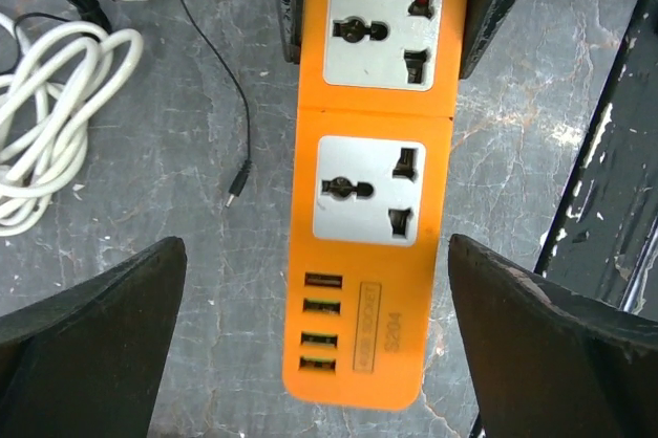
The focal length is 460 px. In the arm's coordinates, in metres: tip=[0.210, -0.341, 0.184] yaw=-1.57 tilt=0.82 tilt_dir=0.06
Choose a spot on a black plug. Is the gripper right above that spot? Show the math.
Black plug: at (234, 191)
Spot straight below the gripper: (315, 244)
Error right in the picture ≈ -0.068 m
Error up in the picture ≈ 0.006 m
Picture right, in the arm's axes = (cos(yaw), sin(yaw)) = (cos(-1.57), sin(-1.57)) = (0.001, -1.000)
Picture up, in the arm's axes = (-sin(yaw), cos(yaw)) = (1.000, 0.001)
Move = error right × picture right + error up × picture up = -0.068 × (0.001, -1.000) + 0.006 × (1.000, 0.001) = (0.006, 0.068) m
Goal = tip + move = (0.210, -0.341) + (0.006, 0.068) = (0.216, -0.273) m
Distance to move = √(0.006² + 0.068²) = 0.068 m
Lined up (within 0.02 m)? 0.068 ≥ 0.02, so no
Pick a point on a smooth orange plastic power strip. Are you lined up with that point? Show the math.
Smooth orange plastic power strip: at (361, 372)
Spot straight below the gripper: (315, 244)
Error right in the picture ≈ 0.015 m
Error up in the picture ≈ -0.045 m
Picture right, in the arm's axes = (cos(yaw), sin(yaw)) = (cos(-1.57), sin(-1.57)) = (0.001, -1.000)
Picture up, in the arm's axes = (-sin(yaw), cos(yaw)) = (1.000, 0.001)
Move = error right × picture right + error up × picture up = 0.015 × (0.001, -1.000) + (-0.045) × (1.000, 0.001) = (-0.045, -0.015) m
Goal = tip + move = (0.210, -0.341) + (-0.045, -0.015) = (0.165, -0.356) m
Distance to move = √((-0.045)² + (-0.015)²) = 0.047 m
Lined up (within 0.02 m)? 0.047 ≥ 0.02, so no
